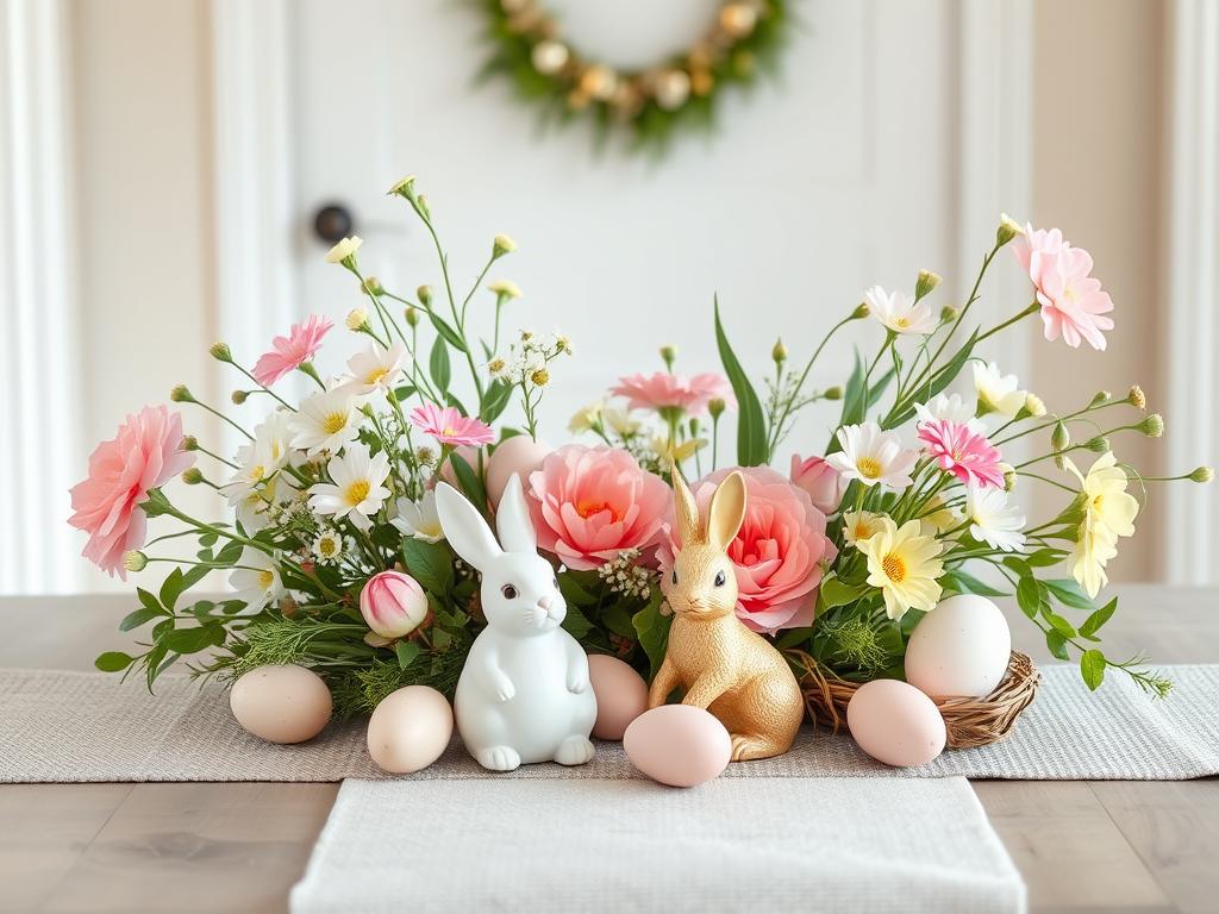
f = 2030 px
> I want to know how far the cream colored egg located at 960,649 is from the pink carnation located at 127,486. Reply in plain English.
The direct distance between the cream colored egg located at 960,649 and the pink carnation located at 127,486 works out to 48.4 cm.
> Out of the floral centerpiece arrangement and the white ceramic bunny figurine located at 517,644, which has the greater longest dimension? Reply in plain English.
Comparing the real dimensions of the floral centerpiece arrangement and the white ceramic bunny figurine located at 517,644, the bigger is the floral centerpiece arrangement.
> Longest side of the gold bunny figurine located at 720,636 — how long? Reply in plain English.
From one end to the other, the gold bunny figurine located at 720,636 is roughly 16.8 cm.
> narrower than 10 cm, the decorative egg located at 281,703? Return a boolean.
true
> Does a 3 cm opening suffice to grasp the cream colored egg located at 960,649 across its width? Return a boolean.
false
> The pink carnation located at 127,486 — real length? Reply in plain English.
Based on the photo, the length of the pink carnation located at 127,486 is estimated at 9.8 cm.
